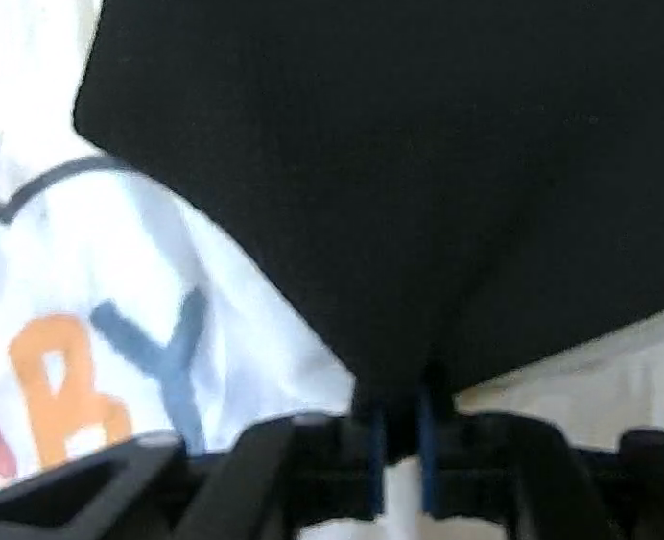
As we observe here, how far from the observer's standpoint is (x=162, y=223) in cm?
16.8

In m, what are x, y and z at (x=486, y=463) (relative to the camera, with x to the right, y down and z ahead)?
(0.021, 0.028, 0.096)

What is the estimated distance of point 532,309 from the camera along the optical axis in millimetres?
174

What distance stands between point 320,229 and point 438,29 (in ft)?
0.180

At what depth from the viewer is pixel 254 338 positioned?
0.174 meters

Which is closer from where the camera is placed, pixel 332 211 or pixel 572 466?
pixel 572 466

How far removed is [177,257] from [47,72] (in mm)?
55

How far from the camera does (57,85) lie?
158 mm

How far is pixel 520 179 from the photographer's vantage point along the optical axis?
16.7cm

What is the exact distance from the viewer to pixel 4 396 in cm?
16.5

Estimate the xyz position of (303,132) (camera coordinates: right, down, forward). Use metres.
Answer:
(-0.007, -0.031, 0.158)

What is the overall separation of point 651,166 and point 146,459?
0.476ft

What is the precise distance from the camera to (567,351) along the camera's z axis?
0.587ft

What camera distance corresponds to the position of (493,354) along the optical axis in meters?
0.174

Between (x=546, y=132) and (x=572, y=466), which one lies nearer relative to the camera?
(x=572, y=466)

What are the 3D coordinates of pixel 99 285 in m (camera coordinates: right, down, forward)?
(-0.056, 0.004, 0.165)

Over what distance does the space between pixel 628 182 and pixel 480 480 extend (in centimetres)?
10.8

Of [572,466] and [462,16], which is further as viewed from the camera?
[462,16]

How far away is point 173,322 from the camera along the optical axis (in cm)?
16.9

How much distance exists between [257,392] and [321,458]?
78 mm

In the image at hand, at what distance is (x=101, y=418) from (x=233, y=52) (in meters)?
0.095
